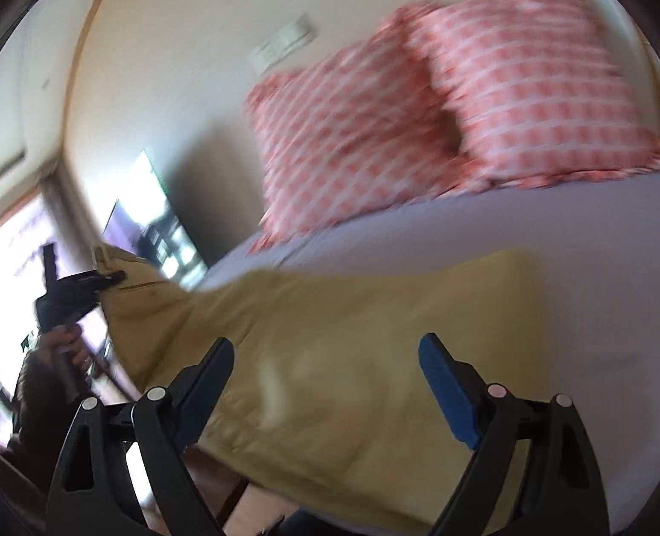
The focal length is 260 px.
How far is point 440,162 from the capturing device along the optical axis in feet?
1.354

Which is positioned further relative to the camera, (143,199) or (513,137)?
(143,199)

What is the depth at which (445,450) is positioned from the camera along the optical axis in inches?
4.33

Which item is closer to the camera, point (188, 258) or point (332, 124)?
point (332, 124)

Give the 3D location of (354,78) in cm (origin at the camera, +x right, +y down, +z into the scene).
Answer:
(5.0, -37.8, 42.4)

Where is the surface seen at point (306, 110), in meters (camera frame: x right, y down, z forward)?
(-0.051, -0.342, 0.496)

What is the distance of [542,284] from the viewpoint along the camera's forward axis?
6.46 inches

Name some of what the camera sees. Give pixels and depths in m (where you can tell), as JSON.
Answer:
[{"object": "dark TV", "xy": [157, 229]}, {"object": "lilac sheet", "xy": [477, 229], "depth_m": 0.279}]

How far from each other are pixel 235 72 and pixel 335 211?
56.9 centimetres

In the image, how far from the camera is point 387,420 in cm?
14.4

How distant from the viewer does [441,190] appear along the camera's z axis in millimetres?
403

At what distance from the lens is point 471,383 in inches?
3.10

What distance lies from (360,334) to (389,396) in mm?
73

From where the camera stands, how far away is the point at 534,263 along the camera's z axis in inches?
7.33

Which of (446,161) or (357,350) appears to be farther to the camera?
(446,161)

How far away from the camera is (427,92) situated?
413 mm

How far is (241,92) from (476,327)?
0.814 m

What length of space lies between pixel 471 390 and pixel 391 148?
0.451 metres
